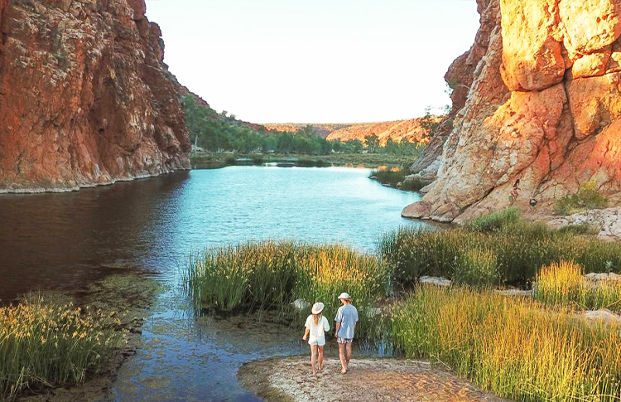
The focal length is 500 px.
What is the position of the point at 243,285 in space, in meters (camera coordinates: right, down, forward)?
(-2.09, 2.61, 15.45)

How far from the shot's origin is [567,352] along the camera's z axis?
8.45 meters

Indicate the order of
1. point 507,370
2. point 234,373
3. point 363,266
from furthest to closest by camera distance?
point 363,266 > point 234,373 > point 507,370

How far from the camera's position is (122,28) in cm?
6962

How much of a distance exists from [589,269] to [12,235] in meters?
26.6

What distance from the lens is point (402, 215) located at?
38.3 meters

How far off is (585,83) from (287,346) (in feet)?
89.6

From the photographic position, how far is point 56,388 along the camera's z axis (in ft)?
32.1

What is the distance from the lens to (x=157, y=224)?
31.9 meters

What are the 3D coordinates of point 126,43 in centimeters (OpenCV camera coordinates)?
(-2624, -2241, 7119)

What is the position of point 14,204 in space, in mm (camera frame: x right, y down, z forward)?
(-21416, 240, 36156)

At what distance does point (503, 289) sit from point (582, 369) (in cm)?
824

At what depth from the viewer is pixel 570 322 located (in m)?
10.4

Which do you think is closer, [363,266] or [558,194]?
[363,266]

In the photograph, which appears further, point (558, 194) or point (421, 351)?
point (558, 194)

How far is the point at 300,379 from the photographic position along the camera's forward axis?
10.4m

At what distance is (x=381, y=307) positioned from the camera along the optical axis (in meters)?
15.4

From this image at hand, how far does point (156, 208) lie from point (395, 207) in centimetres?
2008

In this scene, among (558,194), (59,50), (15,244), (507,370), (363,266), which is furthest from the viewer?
(59,50)

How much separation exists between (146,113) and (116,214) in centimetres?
4053

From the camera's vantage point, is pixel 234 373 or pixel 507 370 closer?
pixel 507 370

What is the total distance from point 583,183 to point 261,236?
748 inches

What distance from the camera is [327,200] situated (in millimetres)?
48875
